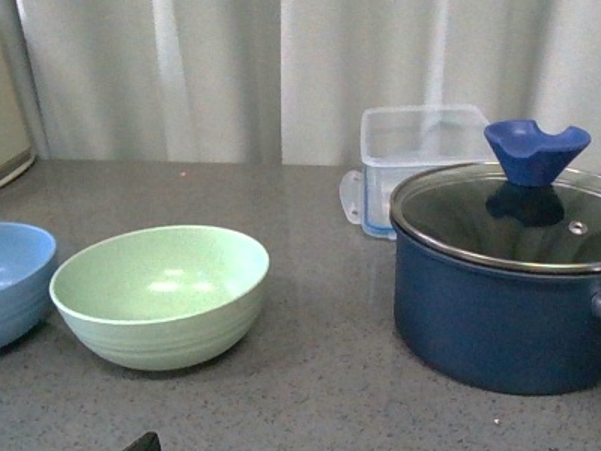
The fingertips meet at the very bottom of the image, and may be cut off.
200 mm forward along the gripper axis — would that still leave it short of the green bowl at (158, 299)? yep
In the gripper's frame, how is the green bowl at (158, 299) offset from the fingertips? 14.6 cm to the left, 13.8 cm down, 30.5 cm forward
